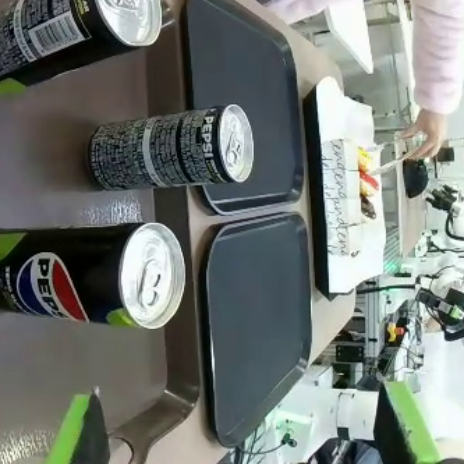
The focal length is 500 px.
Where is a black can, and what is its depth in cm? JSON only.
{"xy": [192, 147], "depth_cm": 31.0}
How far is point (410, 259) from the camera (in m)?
2.556
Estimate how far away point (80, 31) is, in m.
0.214
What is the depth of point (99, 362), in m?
0.381
